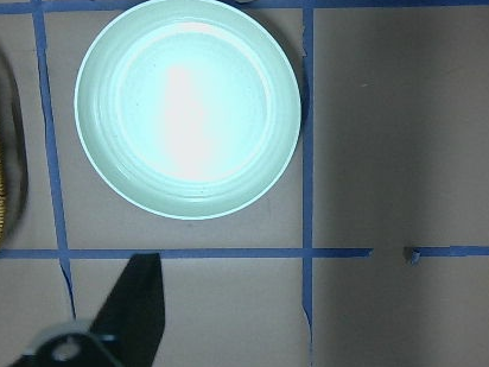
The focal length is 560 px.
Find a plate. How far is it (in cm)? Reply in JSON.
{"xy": [188, 97], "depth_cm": 49.3}
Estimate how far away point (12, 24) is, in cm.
48.5
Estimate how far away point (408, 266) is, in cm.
53.7
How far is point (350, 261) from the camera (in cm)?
53.5
